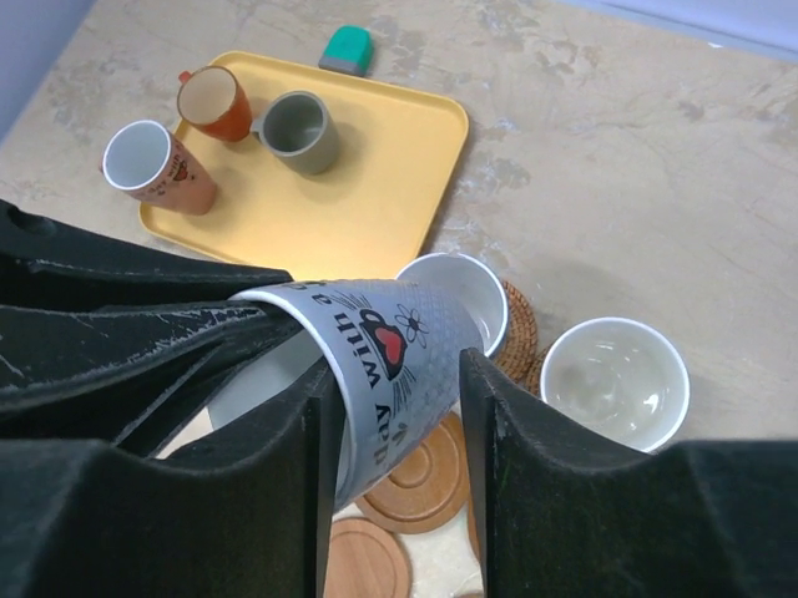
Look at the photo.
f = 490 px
the pink printed cup at <147, 165> aperture needed ... 0.063 m.
distance the woven coaster at <516, 355> to the pink printed cup at <147, 165> ... 0.379 m.
the woven coaster at <516, 355> camera depth ... 0.404 m.
